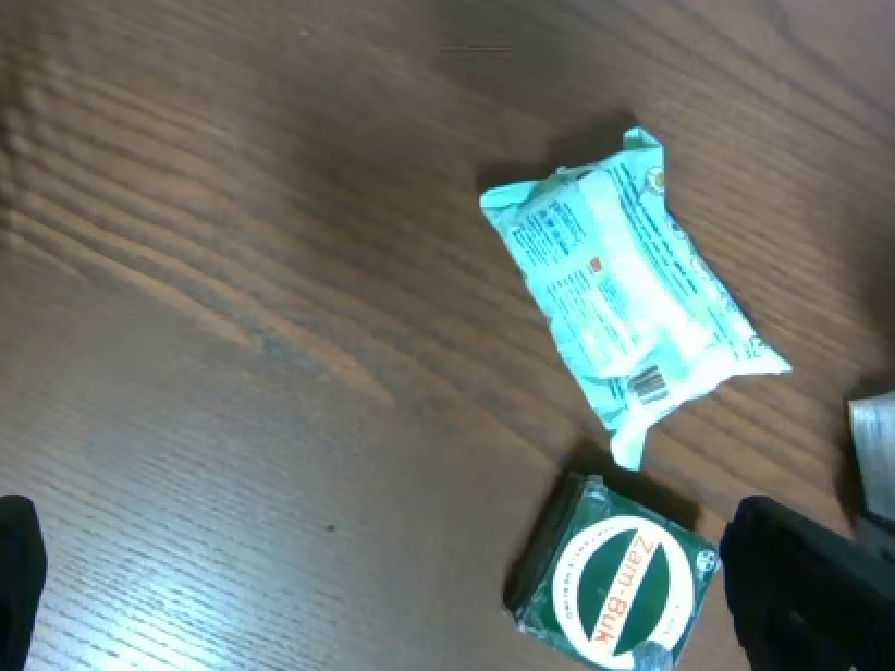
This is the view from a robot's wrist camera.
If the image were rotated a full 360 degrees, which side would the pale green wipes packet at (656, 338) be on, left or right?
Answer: right
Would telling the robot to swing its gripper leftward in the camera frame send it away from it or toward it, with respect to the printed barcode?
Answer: away from it
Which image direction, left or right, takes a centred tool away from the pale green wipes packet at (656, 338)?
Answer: left
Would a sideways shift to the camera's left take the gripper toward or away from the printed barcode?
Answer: away from
